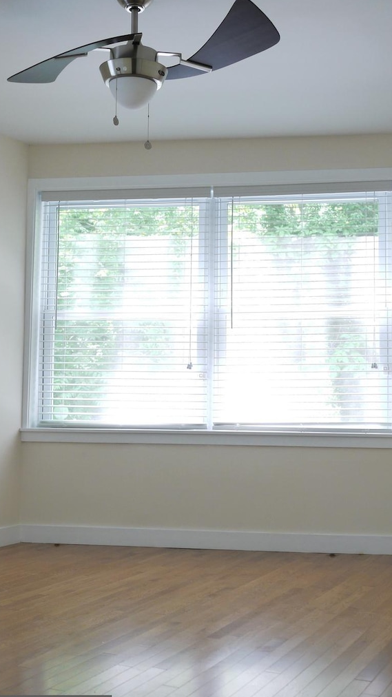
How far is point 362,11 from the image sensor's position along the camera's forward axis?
328 centimetres

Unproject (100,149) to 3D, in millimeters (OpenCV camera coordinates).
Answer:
(-680, -1412, 5290)

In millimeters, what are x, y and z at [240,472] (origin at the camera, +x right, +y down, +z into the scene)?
(298, 840, 5029)

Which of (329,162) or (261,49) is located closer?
(261,49)

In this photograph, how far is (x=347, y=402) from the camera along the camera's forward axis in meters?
4.98

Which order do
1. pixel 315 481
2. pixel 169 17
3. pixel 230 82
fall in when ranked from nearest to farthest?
pixel 169 17 → pixel 230 82 → pixel 315 481

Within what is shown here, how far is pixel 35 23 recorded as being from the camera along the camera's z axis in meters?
3.46

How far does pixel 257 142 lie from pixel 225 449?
2.12 metres

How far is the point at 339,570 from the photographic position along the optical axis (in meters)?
4.41

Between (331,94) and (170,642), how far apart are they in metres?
3.05

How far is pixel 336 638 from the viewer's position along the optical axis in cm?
318

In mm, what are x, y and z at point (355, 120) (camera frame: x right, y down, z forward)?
(1009, -1442, 4681)

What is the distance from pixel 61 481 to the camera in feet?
17.2

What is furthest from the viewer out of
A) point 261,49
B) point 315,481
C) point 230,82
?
point 315,481

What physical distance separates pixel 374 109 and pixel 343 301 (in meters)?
1.26

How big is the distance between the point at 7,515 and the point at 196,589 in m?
1.79

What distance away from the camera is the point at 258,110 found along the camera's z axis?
4539 millimetres

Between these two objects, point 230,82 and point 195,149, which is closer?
point 230,82

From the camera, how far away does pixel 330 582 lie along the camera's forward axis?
163 inches

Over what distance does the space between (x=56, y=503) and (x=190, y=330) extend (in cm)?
153

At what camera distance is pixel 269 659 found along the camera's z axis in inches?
115

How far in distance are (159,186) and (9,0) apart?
2.10 meters

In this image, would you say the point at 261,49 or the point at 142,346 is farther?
the point at 142,346
